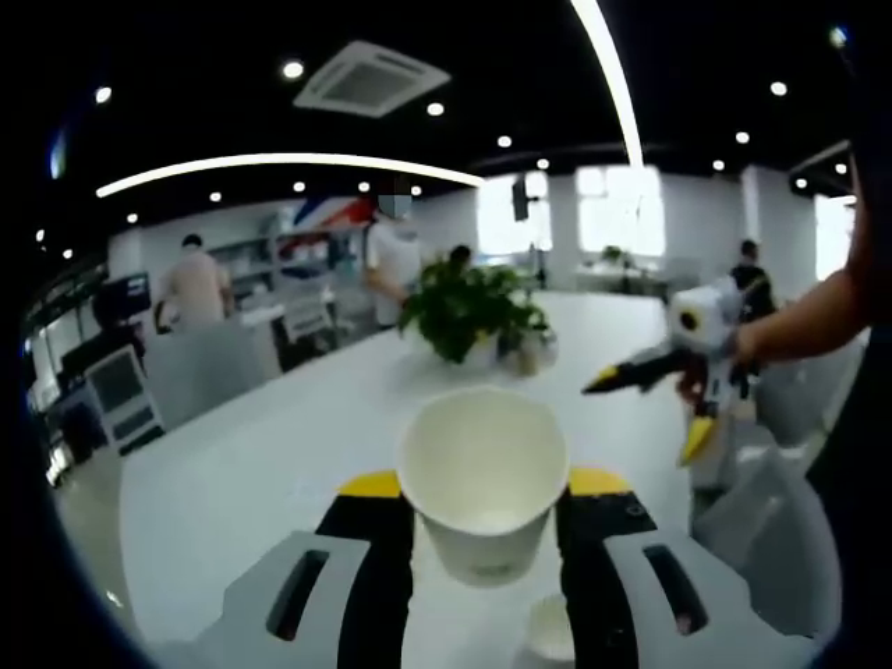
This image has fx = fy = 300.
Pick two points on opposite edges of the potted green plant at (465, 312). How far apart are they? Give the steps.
Real span ≈ 39.8 cm
Endpoints: (404, 306), (549, 322)
Span in the image = √((549 − 404)² + (322 − 306)²) = 146 px
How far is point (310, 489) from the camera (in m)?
0.410
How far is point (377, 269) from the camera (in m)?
1.344
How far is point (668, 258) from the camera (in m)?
4.341
